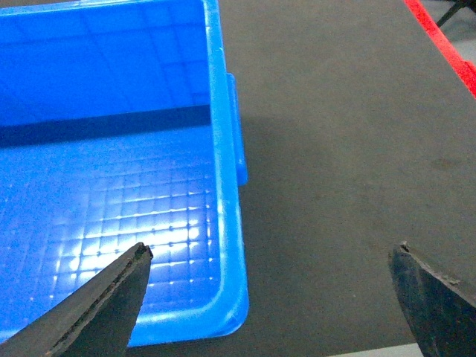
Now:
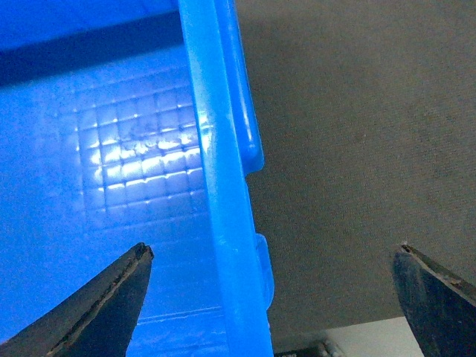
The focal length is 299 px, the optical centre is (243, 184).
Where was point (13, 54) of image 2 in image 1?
[72, 123]
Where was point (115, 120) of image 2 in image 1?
[139, 171]
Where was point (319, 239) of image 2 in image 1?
[287, 270]
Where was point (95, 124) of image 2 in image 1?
[123, 172]
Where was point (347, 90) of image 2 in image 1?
[310, 165]
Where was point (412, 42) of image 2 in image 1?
[354, 139]
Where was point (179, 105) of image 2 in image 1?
[188, 165]
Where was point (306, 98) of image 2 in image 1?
[281, 168]
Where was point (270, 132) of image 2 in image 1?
[253, 188]
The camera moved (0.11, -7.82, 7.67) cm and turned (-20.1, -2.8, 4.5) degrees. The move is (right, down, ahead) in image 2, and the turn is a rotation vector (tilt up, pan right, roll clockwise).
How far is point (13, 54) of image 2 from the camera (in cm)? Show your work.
In image 1: (72, 123)
Lens distortion: small
Without the rotation = (72, 123) rotated by (20.1, 2.8, -4.5) degrees = (60, 20)
Shift in x = 60 - 13 = 47 px
Pixels from centre = 60 - 243 = -183 px
Depth = (focal length * move right - pixels from centre * move ahead) / shift = (299 * 0.11 - (-183) * 7.67) / 47 = (32.89 - (-1403.61)) / 47 = 1436.5 / 47 = 30.6 cm
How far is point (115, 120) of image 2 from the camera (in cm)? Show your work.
In image 1: (139, 171)
Lens distortion: small
Without the rotation = (139, 171) rotated by (20.1, 2.8, -4.5) degrees = (143, 69)
Shift in y = 69 - 120 = -51 px
Pixels from centre = 69 - 184 = -115 px
Depth = (focal length * move down - pixels from centre * move ahead) / shift = (299 * (-7.82) - (-115) * 7.67) / (-51) = (-2338.18 - (-882.05)) / (-51) = -1456.13 / (-51) = 28.6 cm
